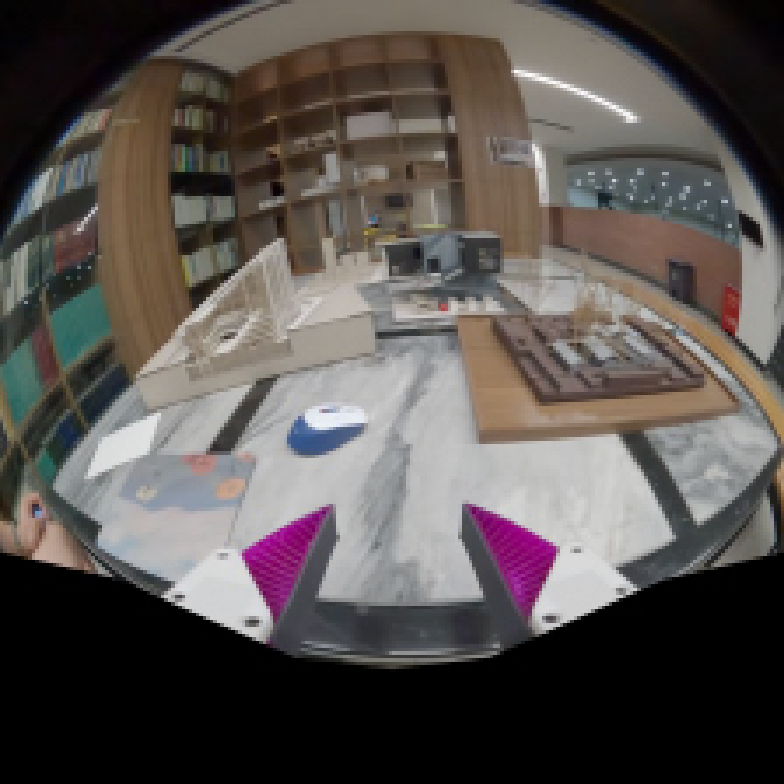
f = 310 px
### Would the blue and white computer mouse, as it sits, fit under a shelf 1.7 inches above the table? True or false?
True

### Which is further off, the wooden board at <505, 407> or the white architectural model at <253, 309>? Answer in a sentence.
Comparing the white architectural model at <253, 309> and the wooden board at <505, 407>, the more distant object is the white architectural model.

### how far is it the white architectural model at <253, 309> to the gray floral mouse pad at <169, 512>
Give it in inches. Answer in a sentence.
The gray floral mouse pad at <169, 512> lies at a distance from the white architectural model at <253, 309> of about 17.9 inches.

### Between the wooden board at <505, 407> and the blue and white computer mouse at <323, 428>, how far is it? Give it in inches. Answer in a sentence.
A straight line from the blue and white computer mouse at <323, 428> to the wooden board at <505, 407> would be 9.7 inches long.

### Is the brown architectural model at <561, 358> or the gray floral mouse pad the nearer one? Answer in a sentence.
When the brown architectural model at <561, 358> and the gray floral mouse pad are compared by distance to the camera, the closer is the gray floral mouse pad.

